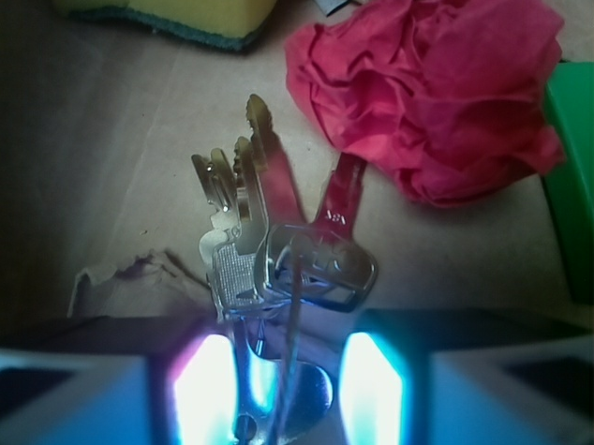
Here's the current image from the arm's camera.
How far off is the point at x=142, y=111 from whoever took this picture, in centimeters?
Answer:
Approx. 9.6 centimeters
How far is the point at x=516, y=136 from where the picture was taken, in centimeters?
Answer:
Approx. 4.8 centimeters
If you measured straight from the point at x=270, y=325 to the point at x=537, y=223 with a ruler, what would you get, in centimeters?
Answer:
Approx. 7.5 centimeters
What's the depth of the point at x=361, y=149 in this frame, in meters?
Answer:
Approx. 0.074 meters
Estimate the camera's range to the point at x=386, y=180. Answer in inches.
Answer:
Approx. 3.4 inches
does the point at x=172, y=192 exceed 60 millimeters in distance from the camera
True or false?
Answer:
True
